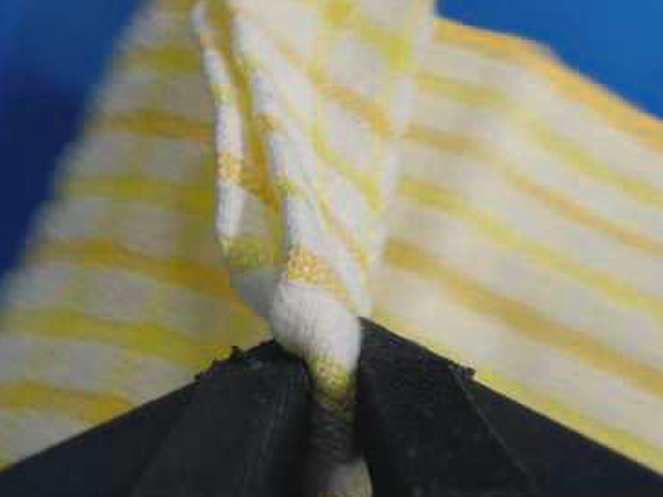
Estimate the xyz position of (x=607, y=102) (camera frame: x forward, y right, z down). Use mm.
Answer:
(235, 55, -29)

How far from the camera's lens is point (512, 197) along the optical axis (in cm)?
22.3

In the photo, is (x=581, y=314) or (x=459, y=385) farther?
(x=581, y=314)

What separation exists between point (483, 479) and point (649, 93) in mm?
160

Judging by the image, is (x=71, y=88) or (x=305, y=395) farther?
(x=71, y=88)

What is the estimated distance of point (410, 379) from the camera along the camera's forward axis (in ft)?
0.421

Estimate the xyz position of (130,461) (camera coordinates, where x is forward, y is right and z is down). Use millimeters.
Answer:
(98, -17, 18)

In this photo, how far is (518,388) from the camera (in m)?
0.208

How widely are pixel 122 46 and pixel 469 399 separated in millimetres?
135

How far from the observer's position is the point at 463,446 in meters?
0.106

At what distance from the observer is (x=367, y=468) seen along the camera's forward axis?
5.25 inches

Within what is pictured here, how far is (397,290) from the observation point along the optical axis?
211mm

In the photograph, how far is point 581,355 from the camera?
8.34 inches

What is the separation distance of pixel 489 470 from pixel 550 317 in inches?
4.65

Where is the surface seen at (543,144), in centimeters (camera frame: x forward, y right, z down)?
(22.9, 4.2, -2.0)

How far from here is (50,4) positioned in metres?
0.231

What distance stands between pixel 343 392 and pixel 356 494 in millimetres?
12

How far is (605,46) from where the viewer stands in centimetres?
24.3

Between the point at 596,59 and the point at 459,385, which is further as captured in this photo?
the point at 596,59

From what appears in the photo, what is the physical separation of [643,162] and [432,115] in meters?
0.043

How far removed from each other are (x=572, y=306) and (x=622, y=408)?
2.1 cm
